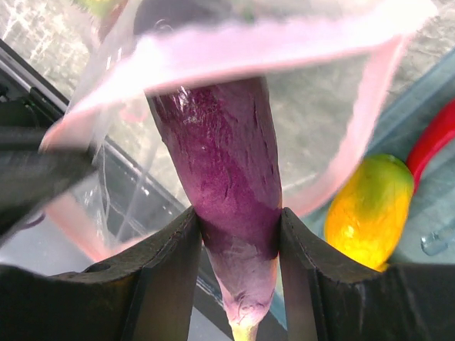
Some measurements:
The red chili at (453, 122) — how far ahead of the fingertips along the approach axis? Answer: 9.3 centimetres.
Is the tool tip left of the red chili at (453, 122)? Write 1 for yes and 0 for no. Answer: 1
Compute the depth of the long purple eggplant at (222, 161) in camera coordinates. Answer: 10.7 centimetres.
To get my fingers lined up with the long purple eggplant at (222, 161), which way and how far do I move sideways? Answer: 0.5 centimetres to the left.
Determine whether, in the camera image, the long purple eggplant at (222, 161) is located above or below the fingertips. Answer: Above.
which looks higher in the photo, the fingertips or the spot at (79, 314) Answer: The fingertips.
